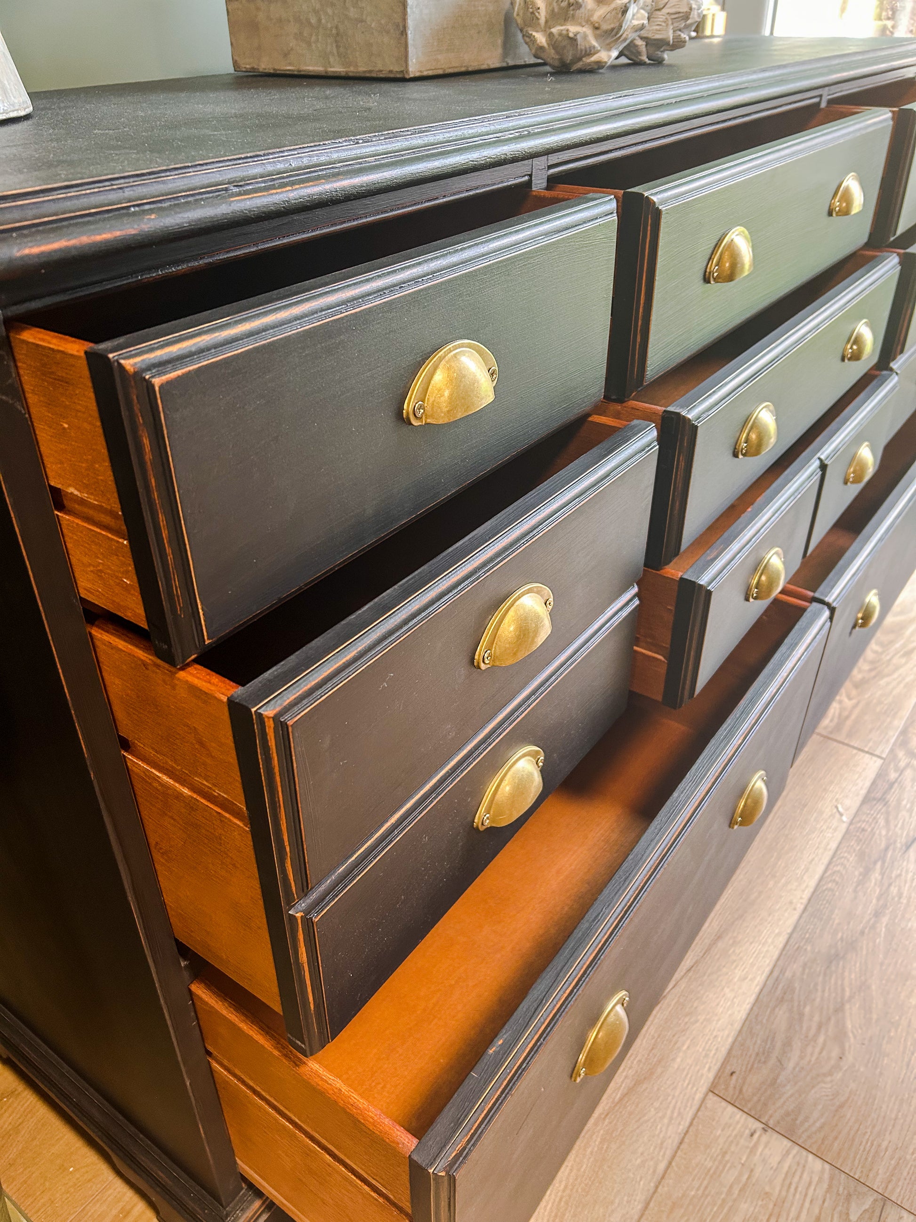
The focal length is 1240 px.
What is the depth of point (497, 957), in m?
1.01
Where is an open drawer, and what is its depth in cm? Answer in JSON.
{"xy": [389, 722], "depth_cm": 76.0}
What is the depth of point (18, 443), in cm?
66.2
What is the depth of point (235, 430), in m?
0.65
